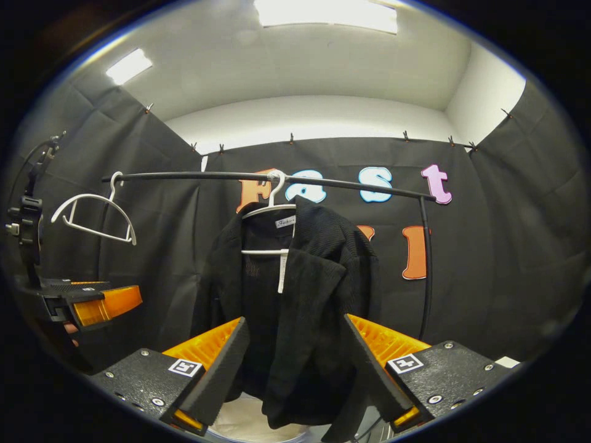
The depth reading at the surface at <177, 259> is 107.4 cm.
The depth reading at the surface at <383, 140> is 117.1 cm.
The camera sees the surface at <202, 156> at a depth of 151.5 cm.
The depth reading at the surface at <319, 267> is 27.3 cm.
